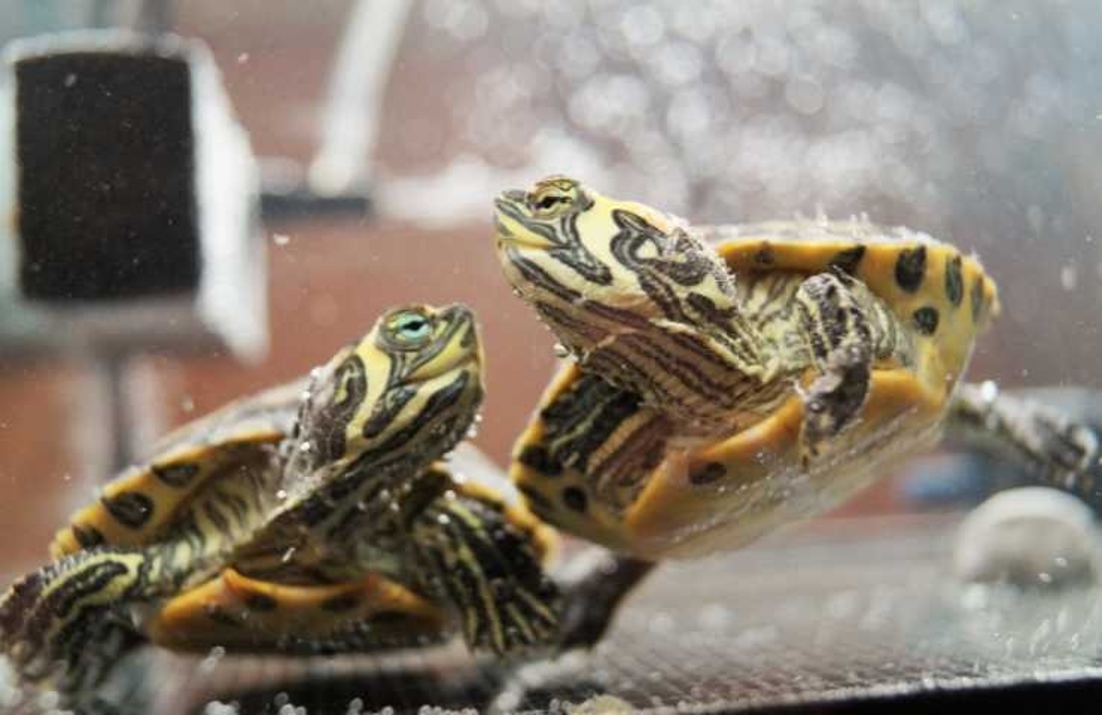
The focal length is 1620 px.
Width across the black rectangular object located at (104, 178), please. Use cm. roughly 3.8 cm
